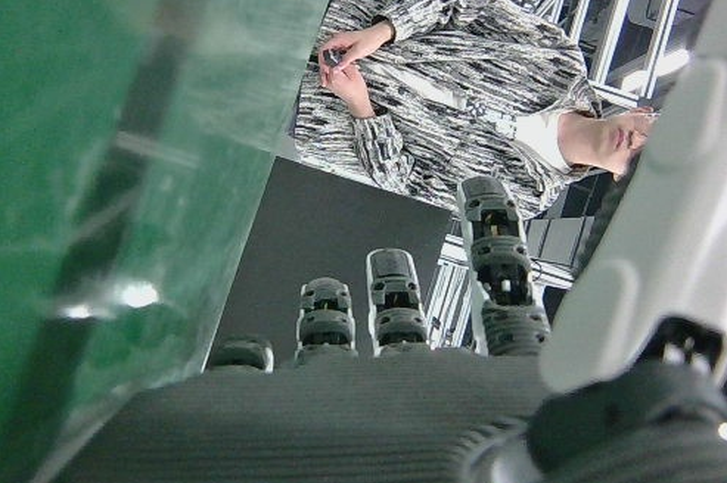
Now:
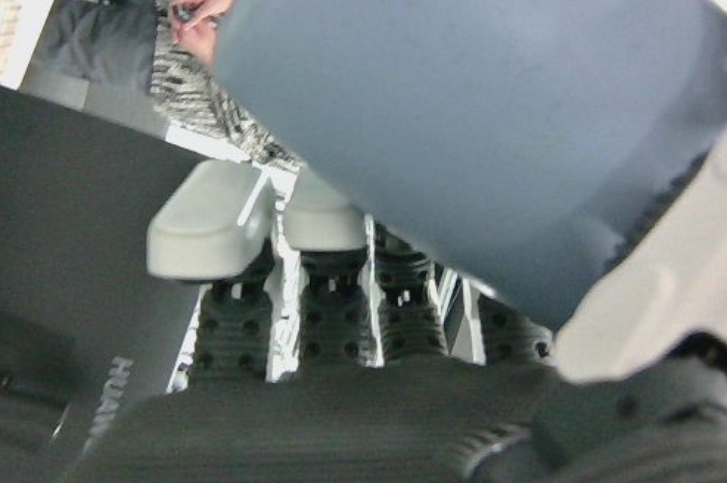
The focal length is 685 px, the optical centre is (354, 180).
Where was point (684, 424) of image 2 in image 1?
on the gripper
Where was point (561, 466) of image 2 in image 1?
on the gripper
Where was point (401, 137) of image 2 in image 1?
out of view
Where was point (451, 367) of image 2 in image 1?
on the gripper
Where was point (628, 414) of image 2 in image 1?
on the gripper
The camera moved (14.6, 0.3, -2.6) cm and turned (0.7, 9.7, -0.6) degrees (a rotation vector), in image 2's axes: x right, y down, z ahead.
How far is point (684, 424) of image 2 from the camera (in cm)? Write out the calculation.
Same point in image 1: it moves with the camera, so can't triangulate
Depth ≈ 7.2 cm
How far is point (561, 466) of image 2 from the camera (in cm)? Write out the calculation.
Same point in image 1: it moves with the camera, so can't triangulate
Depth ≈ 7.8 cm
